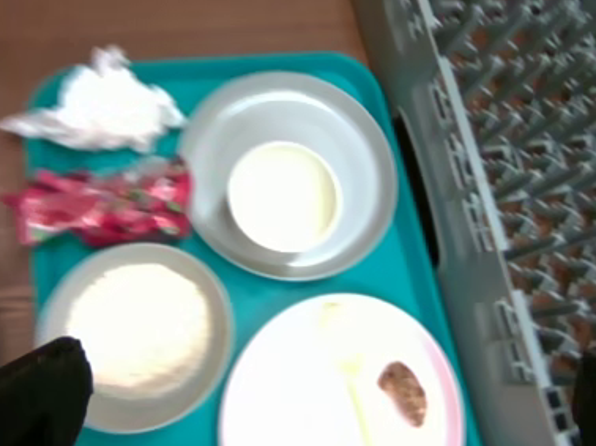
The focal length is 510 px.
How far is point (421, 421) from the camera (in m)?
0.398
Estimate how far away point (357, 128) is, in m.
0.475
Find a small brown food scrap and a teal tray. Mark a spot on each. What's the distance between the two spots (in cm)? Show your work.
Small brown food scrap: pixel (399, 382), depth ~ 40.7 cm
Teal tray: pixel (391, 276), depth ~ 44.4 cm
Offset across the image ~ 7.8 cm
Depth offset = 44.4 - 40.7 = 3.7 cm
Distance = sqrt(offset across the image**2 + depth offset**2) = sqrt(7.8**2 + 3.7**2) = 8.6 cm
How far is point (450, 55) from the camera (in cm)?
53.4
